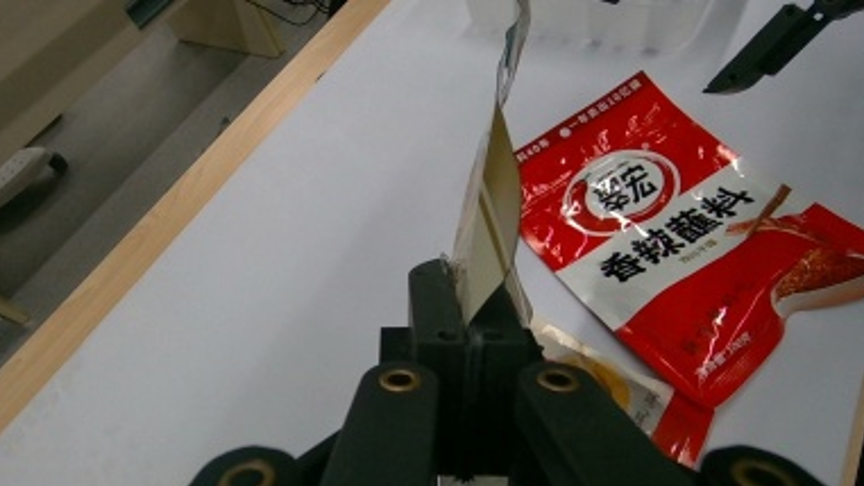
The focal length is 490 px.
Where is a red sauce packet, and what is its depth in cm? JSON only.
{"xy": [695, 253], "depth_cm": 31.1}
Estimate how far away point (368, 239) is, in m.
0.399
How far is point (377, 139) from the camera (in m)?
0.460
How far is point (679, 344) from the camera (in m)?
0.279
